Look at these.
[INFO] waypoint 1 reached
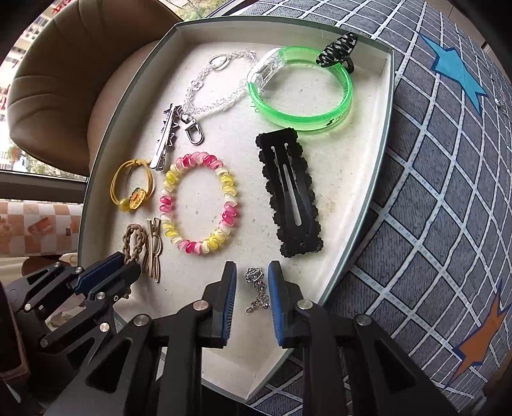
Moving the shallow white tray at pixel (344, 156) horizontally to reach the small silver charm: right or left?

left

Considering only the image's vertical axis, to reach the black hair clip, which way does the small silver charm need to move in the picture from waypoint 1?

up

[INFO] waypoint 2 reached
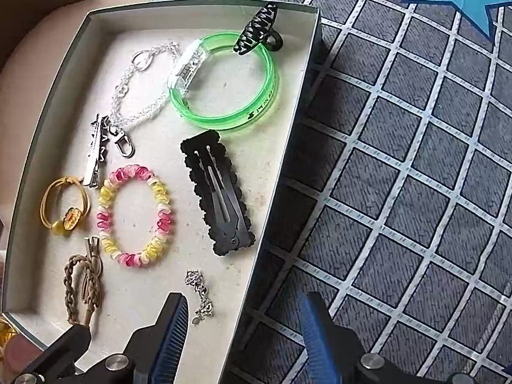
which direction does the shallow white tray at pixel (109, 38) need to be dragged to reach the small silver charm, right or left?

right

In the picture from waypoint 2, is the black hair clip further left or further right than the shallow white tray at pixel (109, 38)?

right

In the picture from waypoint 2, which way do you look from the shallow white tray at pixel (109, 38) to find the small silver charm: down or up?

down

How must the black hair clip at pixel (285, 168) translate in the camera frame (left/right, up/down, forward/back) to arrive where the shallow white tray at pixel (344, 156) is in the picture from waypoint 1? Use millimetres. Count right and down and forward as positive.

[+41, -10, -3]

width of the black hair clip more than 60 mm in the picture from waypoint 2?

Nope.

